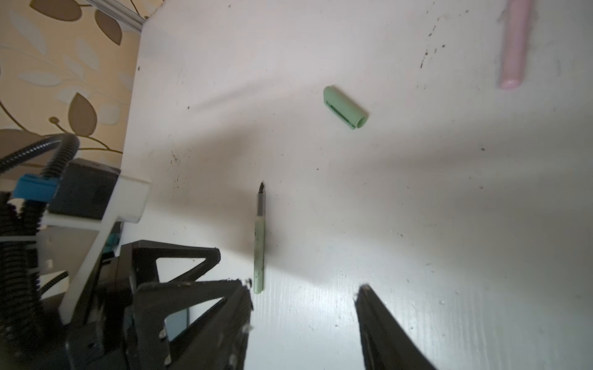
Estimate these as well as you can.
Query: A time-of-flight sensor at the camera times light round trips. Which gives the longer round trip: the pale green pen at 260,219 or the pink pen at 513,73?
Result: The pale green pen.
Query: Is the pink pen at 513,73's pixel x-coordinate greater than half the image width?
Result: Yes.
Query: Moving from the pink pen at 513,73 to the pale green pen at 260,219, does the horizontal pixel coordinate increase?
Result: No.
